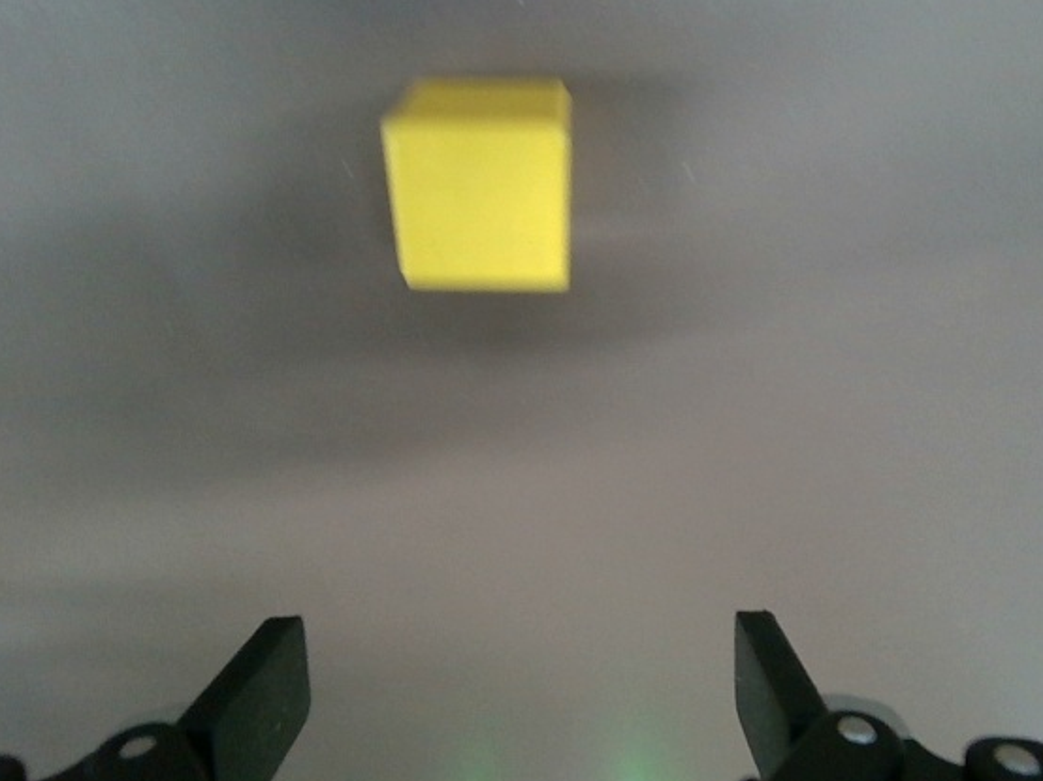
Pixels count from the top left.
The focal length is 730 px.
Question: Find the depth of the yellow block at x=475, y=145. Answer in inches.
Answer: 8.1 in

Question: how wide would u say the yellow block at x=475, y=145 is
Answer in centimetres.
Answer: 5.3 cm

